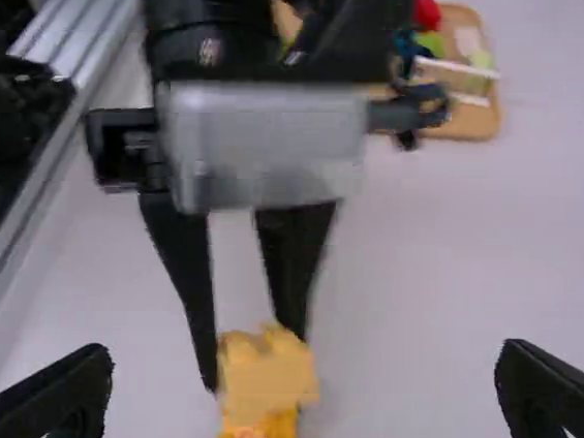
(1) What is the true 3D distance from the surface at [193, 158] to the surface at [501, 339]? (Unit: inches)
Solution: 12.7 in
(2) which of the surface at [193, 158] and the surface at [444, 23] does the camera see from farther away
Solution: the surface at [444, 23]
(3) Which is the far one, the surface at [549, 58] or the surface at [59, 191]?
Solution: the surface at [549, 58]
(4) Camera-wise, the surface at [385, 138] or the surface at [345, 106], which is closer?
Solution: the surface at [345, 106]
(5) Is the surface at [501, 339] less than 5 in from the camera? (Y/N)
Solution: N
